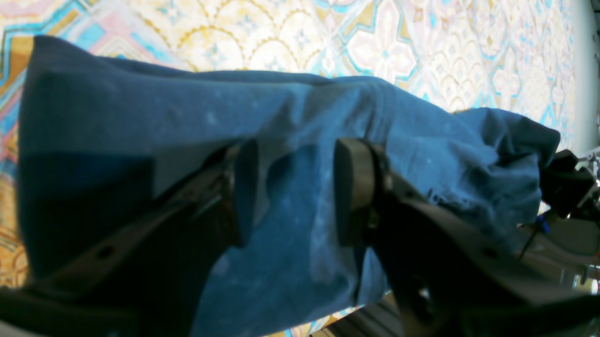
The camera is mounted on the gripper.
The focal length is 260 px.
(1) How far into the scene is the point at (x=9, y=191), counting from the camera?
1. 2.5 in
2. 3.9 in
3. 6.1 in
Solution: 2. 3.9 in
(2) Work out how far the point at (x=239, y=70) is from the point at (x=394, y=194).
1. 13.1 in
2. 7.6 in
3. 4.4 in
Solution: 3. 4.4 in
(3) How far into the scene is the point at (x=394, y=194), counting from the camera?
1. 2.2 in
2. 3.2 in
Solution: 2. 3.2 in
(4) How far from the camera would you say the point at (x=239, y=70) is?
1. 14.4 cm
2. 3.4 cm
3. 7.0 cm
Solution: 1. 14.4 cm
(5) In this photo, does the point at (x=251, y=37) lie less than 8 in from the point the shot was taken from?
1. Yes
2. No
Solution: 1. Yes
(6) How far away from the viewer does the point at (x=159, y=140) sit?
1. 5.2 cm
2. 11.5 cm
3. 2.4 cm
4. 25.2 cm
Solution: 2. 11.5 cm
